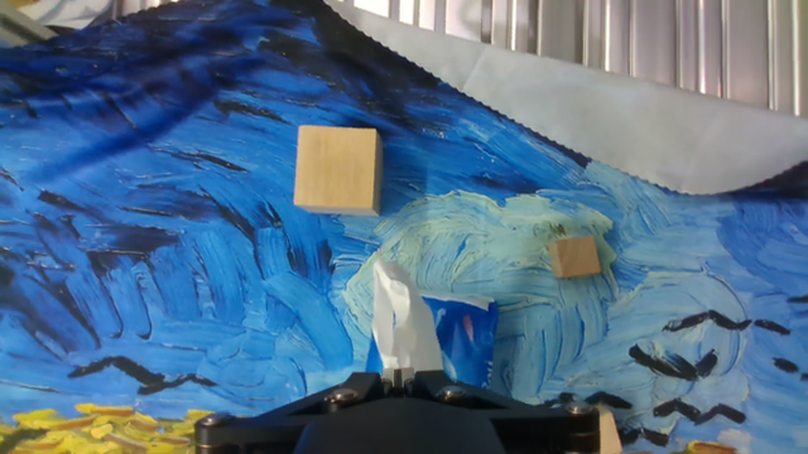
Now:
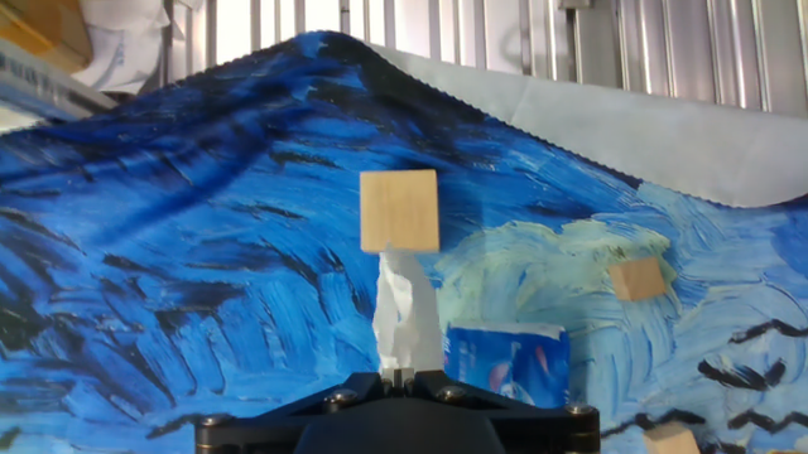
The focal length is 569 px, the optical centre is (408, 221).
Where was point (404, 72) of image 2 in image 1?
[356, 28]
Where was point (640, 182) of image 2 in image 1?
[589, 160]
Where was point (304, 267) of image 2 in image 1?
[242, 220]
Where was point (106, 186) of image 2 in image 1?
[49, 122]
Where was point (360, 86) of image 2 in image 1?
[313, 40]
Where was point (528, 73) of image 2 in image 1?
[486, 41]
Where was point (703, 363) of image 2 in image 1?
[635, 348]
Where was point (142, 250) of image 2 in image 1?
[79, 189]
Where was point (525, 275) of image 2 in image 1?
[465, 245]
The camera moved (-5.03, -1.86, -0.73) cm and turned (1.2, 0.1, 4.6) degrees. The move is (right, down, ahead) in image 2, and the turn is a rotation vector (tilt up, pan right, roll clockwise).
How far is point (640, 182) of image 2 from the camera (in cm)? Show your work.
Same point in image 1: (589, 160)
Lens distortion: small
Corrected for the turn = (589, 160) rotated by (-1.2, -0.1, -4.6) degrees = (583, 158)
Disparity in x = 583 - 640 = -57 px
Pixels from centre = 583 - 408 = 175 px
Depth = (focal length × move right - pixels from centre × move ahead) / disparity = (569 × (-5.03) - 175 × (-0.73)) / (-57) = (-2862.07 - (-127.75)) / (-57) = -2734.32 / (-57) = 48.0 cm
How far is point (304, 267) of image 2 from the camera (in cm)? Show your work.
Same point in image 1: (242, 220)
Lens distortion: small
Corrected for the turn = (242, 220) rotated by (-1.2, -0.1, -4.6) degrees = (242, 245)
Disparity in x = 242 - 304 = -62 px
Pixels from centre = 242 - 408 = -166 px
Depth = (focal length × move right - pixels from centre × move ahead) / disparity = (569 × (-5.03) - (-166) × (-0.73)) / (-62) = (-2862.07 - 121.18) / (-62) = -2983.25 / (-62) = 48.1 cm
